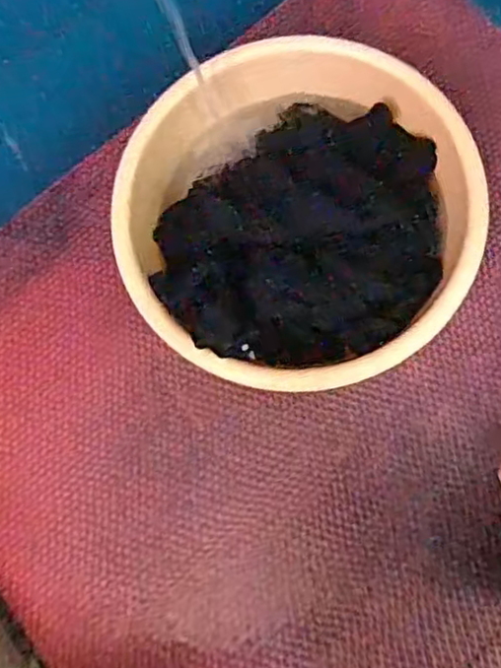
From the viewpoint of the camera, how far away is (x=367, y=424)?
733 mm

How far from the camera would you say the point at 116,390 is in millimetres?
802

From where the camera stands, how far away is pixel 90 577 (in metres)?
0.748

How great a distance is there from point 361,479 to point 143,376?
0.271 meters

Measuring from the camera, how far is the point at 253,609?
2.387 ft

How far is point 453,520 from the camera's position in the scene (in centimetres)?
70.9

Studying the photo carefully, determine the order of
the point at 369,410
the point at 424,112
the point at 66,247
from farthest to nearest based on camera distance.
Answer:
the point at 66,247, the point at 369,410, the point at 424,112

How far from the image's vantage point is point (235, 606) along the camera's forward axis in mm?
730

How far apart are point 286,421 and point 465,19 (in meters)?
0.539

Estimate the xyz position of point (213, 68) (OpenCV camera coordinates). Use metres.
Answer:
(-0.041, -0.291, 0.708)

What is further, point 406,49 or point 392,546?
point 406,49

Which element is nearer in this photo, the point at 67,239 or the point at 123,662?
the point at 123,662

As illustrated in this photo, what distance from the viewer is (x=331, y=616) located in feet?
2.341

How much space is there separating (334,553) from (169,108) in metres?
0.495

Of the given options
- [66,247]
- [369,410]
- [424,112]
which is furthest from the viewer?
[66,247]

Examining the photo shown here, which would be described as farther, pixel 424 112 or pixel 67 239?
pixel 67 239

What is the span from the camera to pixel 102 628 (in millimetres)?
731

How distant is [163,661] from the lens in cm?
72.0

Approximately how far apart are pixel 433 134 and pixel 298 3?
0.996 ft

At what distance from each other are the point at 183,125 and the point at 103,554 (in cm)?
46.1

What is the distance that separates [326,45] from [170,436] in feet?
1.519

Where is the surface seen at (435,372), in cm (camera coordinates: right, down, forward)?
(20.3, 4.2, 73.1)

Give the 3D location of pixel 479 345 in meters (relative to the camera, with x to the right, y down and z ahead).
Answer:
(0.258, 0.012, 0.742)
